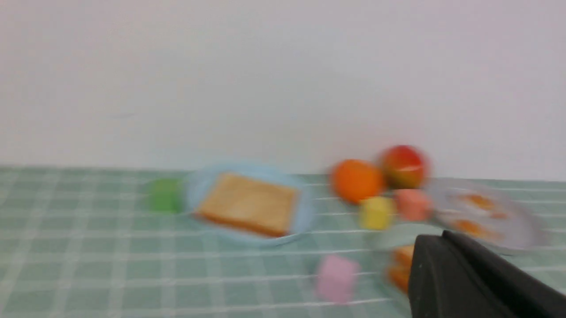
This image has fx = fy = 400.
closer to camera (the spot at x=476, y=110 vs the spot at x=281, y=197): spot at x=281, y=197
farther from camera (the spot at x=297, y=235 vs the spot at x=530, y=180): spot at x=530, y=180
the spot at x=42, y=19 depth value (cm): 45.9
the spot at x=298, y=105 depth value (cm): 59.4
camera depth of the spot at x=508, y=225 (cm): 62.0
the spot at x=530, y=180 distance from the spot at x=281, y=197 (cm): 55.8
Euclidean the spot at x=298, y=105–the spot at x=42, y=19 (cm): 33.7
